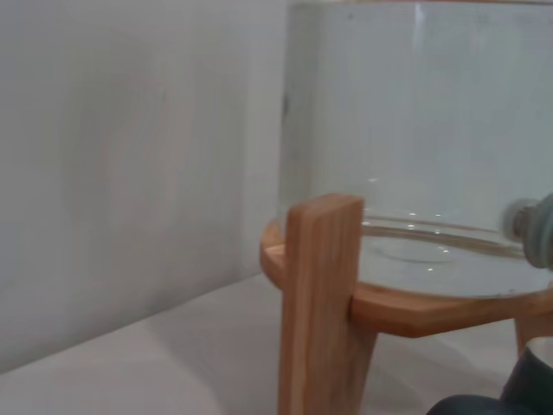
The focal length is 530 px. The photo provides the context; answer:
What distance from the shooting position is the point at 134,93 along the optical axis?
0.360m

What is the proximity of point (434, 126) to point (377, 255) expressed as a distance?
73mm

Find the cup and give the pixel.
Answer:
(523, 390)

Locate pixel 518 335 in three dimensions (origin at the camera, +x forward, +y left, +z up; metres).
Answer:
(0.288, -0.130, -0.069)

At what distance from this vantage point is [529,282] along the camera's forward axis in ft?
0.705

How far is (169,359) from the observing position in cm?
34.9

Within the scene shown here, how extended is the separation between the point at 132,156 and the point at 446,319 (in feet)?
0.814

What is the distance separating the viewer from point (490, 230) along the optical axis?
22.1cm

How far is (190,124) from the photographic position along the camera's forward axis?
403mm

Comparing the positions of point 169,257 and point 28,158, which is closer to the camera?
point 28,158

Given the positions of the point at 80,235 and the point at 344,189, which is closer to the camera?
the point at 344,189

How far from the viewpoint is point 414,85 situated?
199 mm

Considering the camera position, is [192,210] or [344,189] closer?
[344,189]

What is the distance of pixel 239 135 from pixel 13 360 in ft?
0.772

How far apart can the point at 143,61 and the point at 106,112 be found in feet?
0.141

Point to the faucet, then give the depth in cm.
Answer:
[536,228], 20.2 cm

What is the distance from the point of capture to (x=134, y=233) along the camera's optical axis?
38.8 centimetres

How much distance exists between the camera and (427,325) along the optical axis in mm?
202

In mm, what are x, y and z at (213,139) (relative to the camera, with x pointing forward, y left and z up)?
(424, 51, 54)
